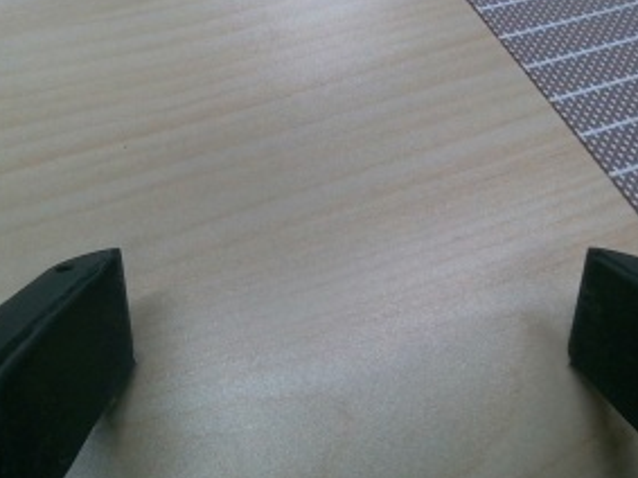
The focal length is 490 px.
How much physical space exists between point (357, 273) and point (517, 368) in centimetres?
3.7

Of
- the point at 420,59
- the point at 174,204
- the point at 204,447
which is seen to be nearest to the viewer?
the point at 204,447

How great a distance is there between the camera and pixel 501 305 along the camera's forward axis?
106 millimetres

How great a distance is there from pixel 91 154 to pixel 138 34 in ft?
0.14

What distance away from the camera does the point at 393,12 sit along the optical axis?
0.486 ft

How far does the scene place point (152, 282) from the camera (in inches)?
4.13

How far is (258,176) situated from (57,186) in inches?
1.91

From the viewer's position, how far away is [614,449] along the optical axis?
9.3 cm

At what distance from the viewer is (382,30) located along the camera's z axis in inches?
5.69

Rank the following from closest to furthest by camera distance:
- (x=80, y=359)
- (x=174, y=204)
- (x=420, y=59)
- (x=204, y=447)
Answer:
1. (x=80, y=359)
2. (x=204, y=447)
3. (x=174, y=204)
4. (x=420, y=59)

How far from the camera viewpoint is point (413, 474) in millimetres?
89

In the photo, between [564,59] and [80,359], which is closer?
[80,359]

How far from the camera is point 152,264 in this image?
0.351 ft

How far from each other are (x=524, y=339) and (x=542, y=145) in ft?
0.17

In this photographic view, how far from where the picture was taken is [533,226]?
11.5cm

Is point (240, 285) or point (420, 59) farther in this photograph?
point (420, 59)

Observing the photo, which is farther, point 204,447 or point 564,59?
point 564,59

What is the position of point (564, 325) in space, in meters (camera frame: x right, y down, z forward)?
(0.051, 0.018, 0.104)

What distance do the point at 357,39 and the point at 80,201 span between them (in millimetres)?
88

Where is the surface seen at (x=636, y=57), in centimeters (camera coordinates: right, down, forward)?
(9.1, -5.2, 14.2)

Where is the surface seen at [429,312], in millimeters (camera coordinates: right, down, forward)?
(23, 15, 104)

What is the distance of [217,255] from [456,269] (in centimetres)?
5.3

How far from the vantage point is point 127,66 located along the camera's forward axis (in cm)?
13.5
